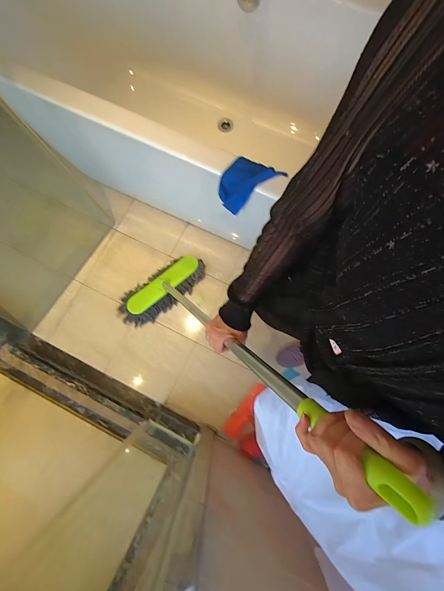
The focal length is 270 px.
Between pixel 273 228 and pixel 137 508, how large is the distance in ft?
5.020

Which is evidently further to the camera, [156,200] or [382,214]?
[156,200]

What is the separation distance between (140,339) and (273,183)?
903mm

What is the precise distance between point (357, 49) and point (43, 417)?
2.008 meters

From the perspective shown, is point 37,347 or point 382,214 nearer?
point 382,214

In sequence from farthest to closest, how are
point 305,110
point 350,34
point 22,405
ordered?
point 22,405, point 305,110, point 350,34

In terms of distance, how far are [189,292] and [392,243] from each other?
1122 mm

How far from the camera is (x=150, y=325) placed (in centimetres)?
126.3

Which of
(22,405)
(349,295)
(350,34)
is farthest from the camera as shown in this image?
(22,405)

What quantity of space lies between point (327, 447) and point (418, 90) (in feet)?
0.897

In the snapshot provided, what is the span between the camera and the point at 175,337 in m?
1.247

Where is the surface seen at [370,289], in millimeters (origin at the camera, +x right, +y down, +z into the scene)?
(108, -4, 198)

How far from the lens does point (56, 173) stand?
1401mm

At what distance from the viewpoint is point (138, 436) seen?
103.8cm

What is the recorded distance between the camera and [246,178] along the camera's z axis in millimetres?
701

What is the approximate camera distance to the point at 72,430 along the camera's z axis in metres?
1.366

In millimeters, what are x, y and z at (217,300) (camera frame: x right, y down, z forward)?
(-22, 22, 1270)

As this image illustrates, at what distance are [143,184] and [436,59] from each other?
3.957 ft

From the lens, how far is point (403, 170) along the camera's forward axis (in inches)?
6.11

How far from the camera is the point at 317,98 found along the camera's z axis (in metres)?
1.089

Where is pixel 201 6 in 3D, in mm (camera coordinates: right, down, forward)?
(-70, -1008, 947)

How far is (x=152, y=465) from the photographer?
4.320 ft

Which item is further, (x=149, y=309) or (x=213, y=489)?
(x=149, y=309)
